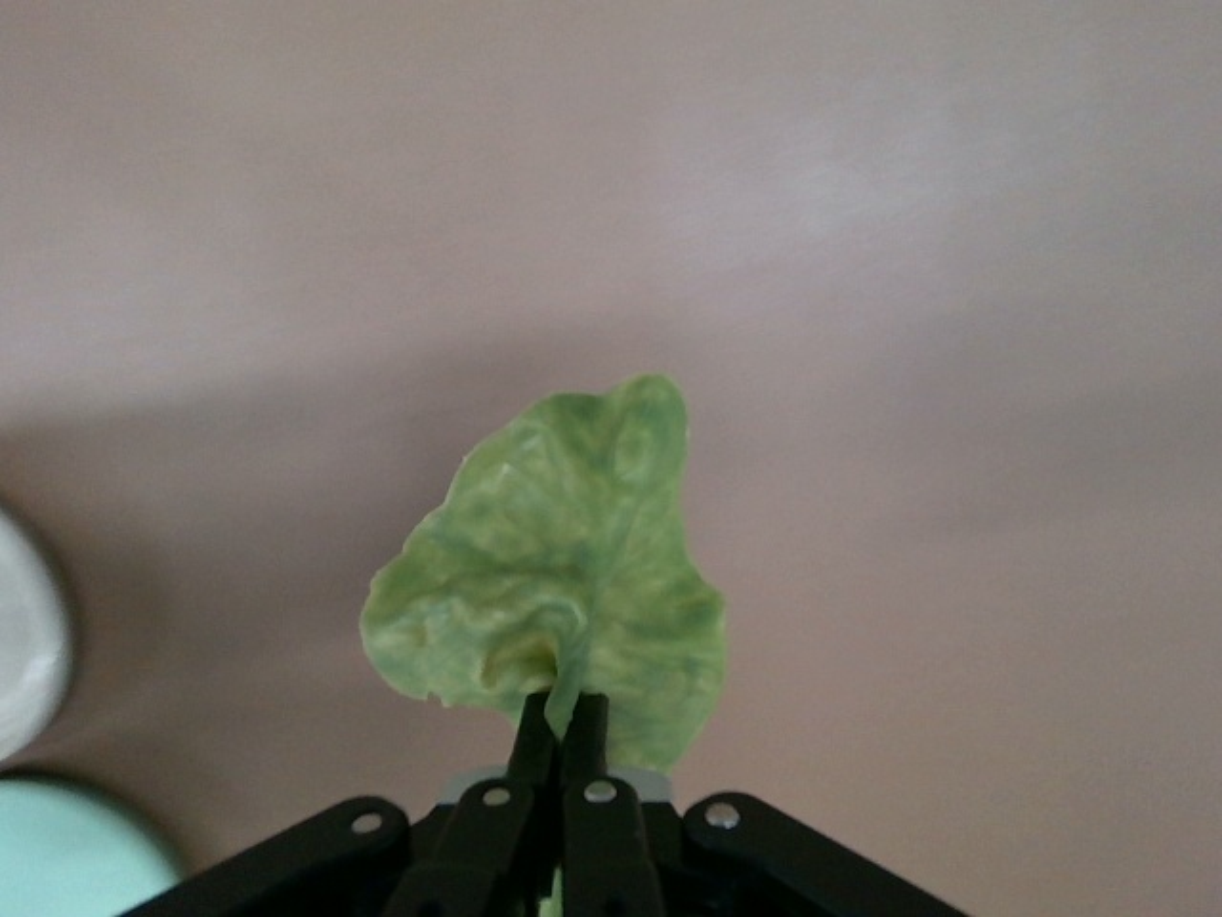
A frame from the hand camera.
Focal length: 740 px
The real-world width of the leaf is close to 2.5 inches.
